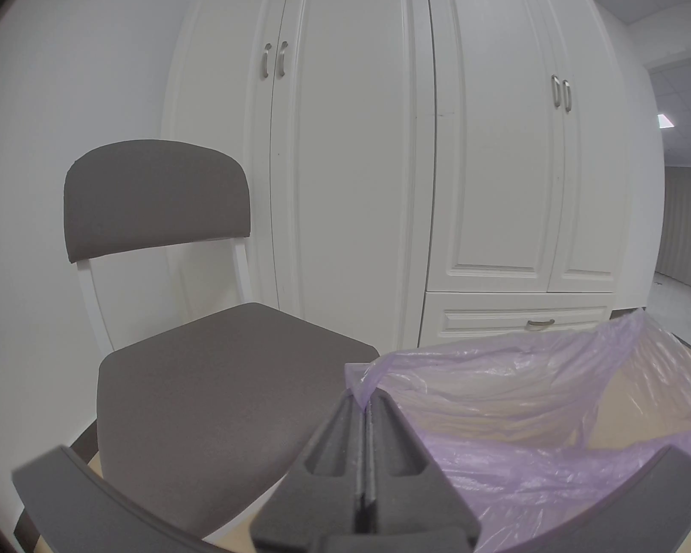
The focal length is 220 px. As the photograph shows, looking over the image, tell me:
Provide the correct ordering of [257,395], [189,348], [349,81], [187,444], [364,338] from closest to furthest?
[187,444], [257,395], [189,348], [349,81], [364,338]

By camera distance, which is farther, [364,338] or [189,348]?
[364,338]

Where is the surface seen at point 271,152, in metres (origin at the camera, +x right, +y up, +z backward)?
(-0.186, 0.303, -0.493)

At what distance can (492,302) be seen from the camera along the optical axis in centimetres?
53.4

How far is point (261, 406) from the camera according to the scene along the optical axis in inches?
8.64

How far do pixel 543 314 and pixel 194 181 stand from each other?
38.43 inches

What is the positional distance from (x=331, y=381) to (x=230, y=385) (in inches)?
5.14

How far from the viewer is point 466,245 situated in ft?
1.659

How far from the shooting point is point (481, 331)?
56.4 cm

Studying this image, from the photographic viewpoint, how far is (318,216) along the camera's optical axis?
52.9 cm

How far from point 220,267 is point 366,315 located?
1.436 ft

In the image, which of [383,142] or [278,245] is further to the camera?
[278,245]

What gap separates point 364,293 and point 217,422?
44.0 centimetres

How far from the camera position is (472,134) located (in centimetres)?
42.4

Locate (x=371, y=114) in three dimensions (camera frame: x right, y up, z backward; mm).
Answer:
(55, 378, -442)

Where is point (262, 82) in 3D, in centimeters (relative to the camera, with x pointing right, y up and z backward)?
(-22.0, 49.2, -43.8)

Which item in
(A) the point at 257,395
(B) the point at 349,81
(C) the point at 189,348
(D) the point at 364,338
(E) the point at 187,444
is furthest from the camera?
(D) the point at 364,338

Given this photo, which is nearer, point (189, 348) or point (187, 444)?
point (187, 444)

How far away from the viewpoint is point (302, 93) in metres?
0.441

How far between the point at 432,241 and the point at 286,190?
378 mm

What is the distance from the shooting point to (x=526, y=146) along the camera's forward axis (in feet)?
1.336

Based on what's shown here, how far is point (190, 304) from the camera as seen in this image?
65.4 centimetres

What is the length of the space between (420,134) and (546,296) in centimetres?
58.6
